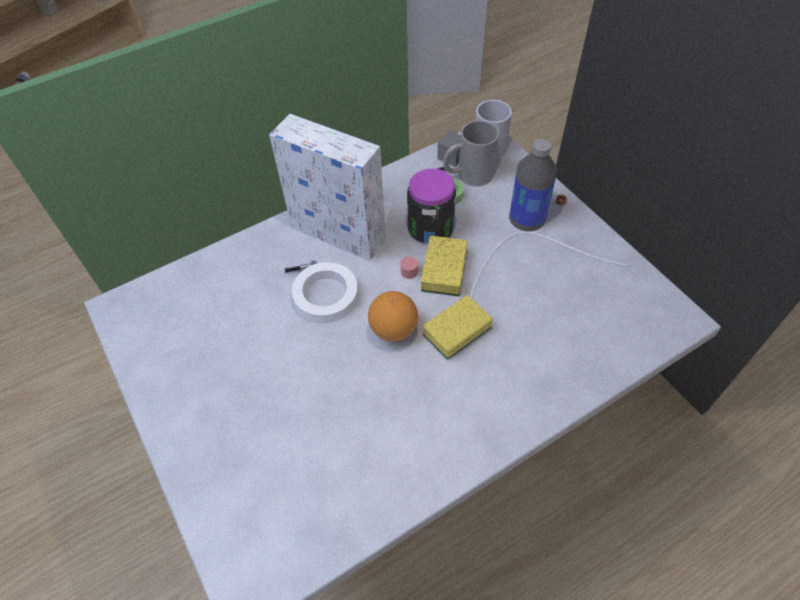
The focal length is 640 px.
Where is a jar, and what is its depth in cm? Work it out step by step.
Location: (431, 205)
Opposite edges: (431, 169), (431, 235)
Apparent size = 235 - 169 = 66 px
Actual size ≈ 11.4 cm
Distance = focal length · actual size / apparent size = 640 · 11.4 / 66 = 110.5 cm
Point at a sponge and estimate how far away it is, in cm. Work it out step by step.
Location: (444, 266)
Opposite edges: (425, 263), (463, 268)
Apparent size = √((463 - 425)² + (268 - 263)²) = 38 px
Actual size ≈ 6.5 cm
Distance = focal length · actual size / apparent size = 640 · 6.5 / 38 = 109.5 cm
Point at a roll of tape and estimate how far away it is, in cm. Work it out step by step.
Location: (325, 311)
Opposite edges: (292, 292), (357, 292)
Apparent size = 357 - 292 = 65 px
Actual size ≈ 11.0 cm
Distance = focal length · actual size / apparent size = 640 · 11.0 / 65 = 108.3 cm
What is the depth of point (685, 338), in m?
1.046
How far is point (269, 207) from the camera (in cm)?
169.1
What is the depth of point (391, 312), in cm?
100.2
